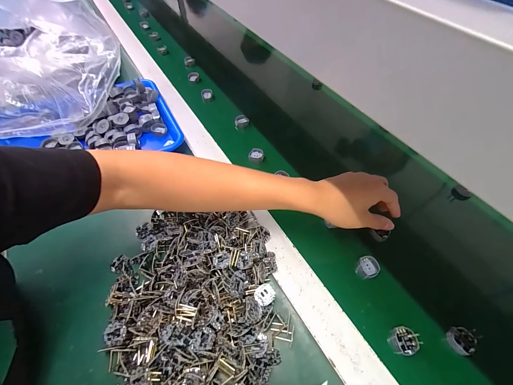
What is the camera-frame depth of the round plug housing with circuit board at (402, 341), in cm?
29.7
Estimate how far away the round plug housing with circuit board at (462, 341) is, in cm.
30.0
